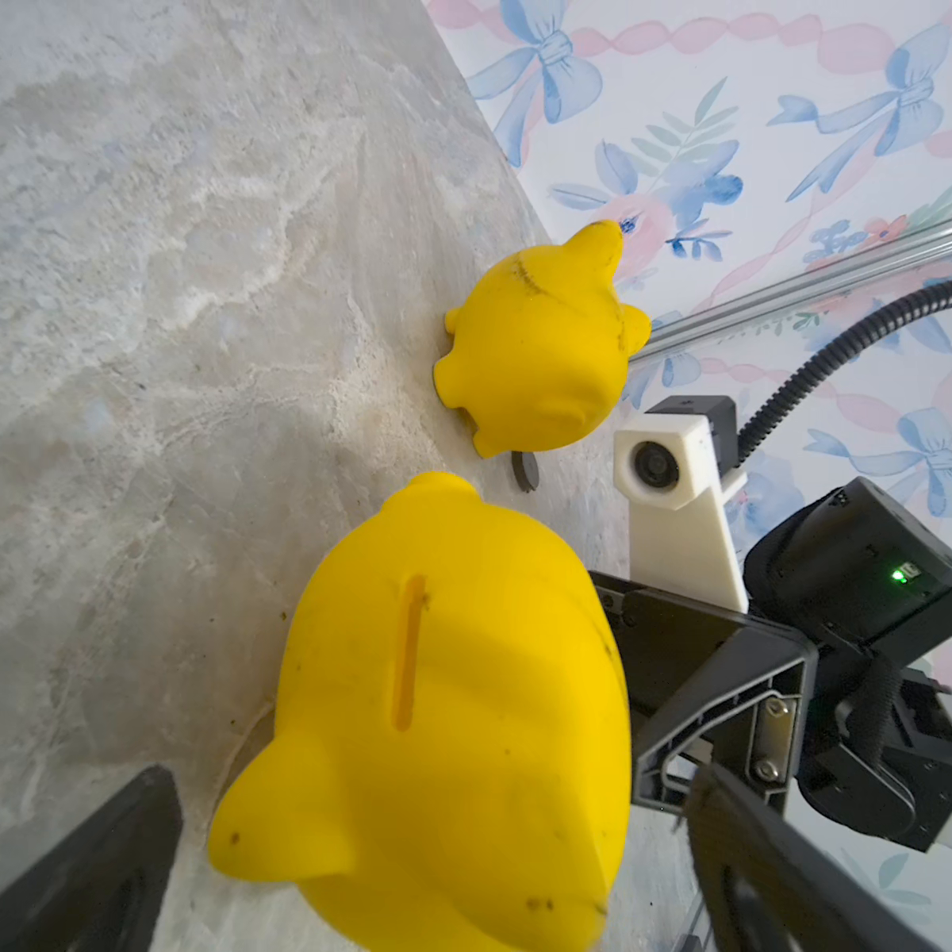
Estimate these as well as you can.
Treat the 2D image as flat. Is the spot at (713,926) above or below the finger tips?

below

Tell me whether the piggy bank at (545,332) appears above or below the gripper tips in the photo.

above

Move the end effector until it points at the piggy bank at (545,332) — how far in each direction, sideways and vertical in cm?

right: 5.6 / up: 3.1

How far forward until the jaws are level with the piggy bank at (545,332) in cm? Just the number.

21.1

